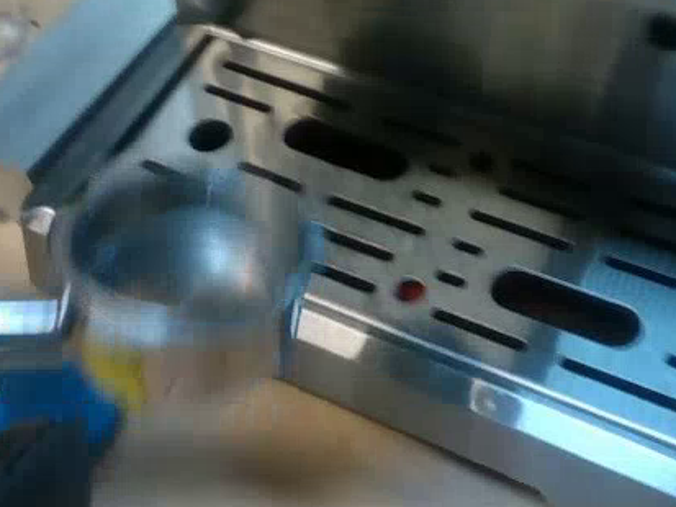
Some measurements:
Q: Give me the range from the camera to the point at (69, 35).
A: ~19.0 in.
Q: Could you estimate how far the basket seen at (189, 257) is from the camera?
A: ~10.1 in.
Q: What's the distance from my viewpoint to the point at (475, 303)?
A: ~14.3 in.
Q: the camera and the point at (141, 100) more than 40 in apart?
A: No.
Q: Depth to the point at (182, 219), please.
A: ~10.3 in.
Q: please estimate depth for the point at (280, 89)
A: ~17.3 in.
